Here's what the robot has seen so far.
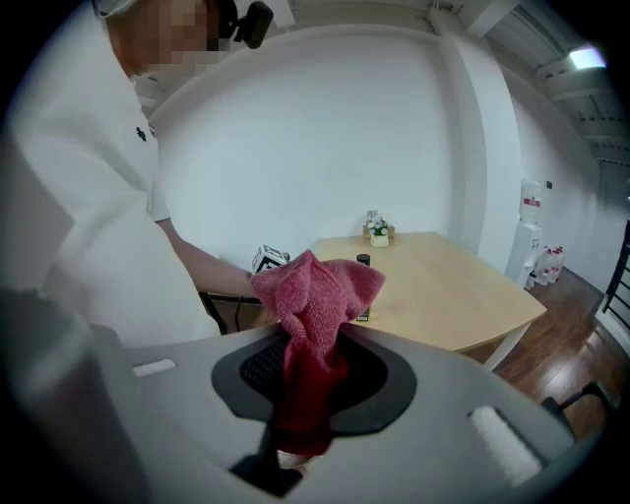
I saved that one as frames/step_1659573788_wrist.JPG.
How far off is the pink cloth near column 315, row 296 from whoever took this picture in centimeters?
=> approximately 9.0 cm
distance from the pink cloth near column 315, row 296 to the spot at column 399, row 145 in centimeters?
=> approximately 127.4 cm
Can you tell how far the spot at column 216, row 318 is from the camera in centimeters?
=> approximately 130.5 cm
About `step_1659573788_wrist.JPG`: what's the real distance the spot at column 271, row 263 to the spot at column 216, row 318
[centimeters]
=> approximately 150.9 cm
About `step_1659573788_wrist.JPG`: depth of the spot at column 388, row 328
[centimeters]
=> approximately 36.9 cm
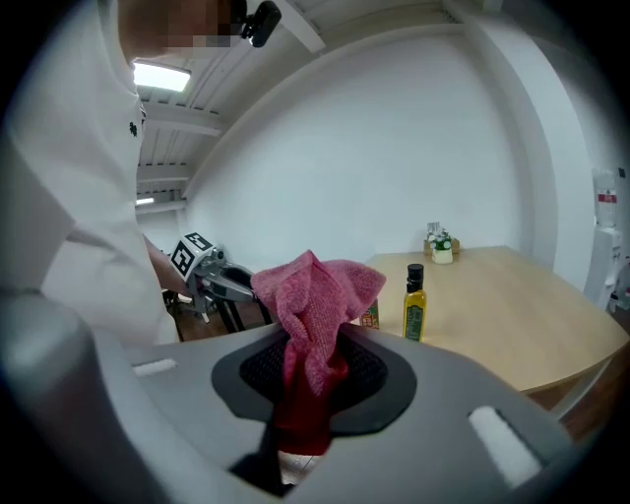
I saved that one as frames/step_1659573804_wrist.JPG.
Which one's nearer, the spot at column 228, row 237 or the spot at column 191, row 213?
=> the spot at column 228, row 237
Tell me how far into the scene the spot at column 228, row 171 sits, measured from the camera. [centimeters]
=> approximately 183.9 cm
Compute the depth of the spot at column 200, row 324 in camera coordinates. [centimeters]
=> approximately 183.5 cm
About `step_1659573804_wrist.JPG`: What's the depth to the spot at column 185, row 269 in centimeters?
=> approximately 22.7 cm
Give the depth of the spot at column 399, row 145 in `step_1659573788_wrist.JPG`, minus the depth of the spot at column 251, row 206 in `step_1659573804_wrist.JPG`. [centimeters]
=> -84.4 cm
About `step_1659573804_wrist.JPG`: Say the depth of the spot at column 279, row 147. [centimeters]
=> approximately 131.1 cm
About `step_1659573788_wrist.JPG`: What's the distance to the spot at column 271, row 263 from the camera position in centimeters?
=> approximately 33.6 cm
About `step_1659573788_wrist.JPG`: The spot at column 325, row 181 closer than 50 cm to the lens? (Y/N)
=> N
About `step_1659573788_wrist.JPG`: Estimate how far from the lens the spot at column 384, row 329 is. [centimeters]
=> approximately 36.4 cm
